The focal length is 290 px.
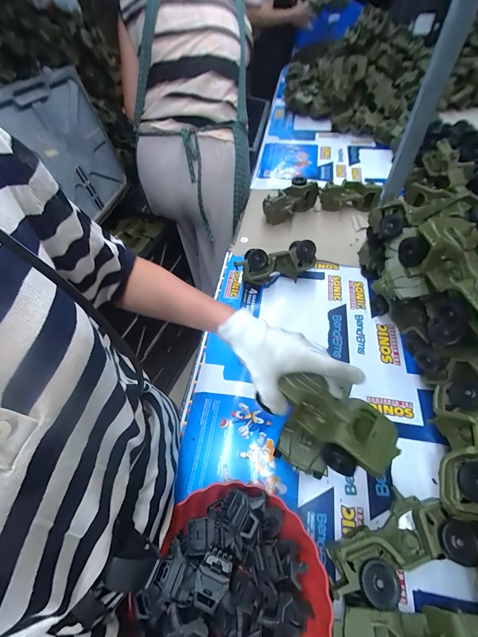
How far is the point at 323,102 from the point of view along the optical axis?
110.8 centimetres

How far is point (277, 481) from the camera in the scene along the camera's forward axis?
465mm

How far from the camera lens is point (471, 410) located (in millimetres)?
390

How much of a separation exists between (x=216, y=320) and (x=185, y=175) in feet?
1.812

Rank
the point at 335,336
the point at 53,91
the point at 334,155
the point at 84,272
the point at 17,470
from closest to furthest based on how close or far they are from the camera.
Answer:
the point at 17,470 → the point at 84,272 → the point at 335,336 → the point at 53,91 → the point at 334,155

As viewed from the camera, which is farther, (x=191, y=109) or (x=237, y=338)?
(x=191, y=109)

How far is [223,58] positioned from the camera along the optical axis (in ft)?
2.379

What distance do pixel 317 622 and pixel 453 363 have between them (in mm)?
389

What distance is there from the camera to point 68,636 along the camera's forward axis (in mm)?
272

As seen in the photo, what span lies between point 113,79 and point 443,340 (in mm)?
1902

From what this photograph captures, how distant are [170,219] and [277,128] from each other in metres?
0.672

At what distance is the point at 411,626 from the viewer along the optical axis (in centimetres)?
34.6

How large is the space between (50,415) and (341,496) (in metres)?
0.440

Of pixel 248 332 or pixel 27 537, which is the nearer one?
pixel 27 537

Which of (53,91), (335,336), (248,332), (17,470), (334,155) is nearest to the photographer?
(17,470)

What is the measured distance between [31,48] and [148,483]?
185.3cm

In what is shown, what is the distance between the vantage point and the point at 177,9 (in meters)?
0.665

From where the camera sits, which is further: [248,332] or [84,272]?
[248,332]

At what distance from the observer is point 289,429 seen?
44.4cm

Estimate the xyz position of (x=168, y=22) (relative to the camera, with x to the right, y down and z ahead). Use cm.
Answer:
(-16.8, -70.3, 68.1)

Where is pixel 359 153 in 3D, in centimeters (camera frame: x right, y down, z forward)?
(41.3, -56.8, 98.7)

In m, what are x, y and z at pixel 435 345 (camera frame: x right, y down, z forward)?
(0.332, 0.046, 0.484)

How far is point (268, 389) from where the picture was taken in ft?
1.151
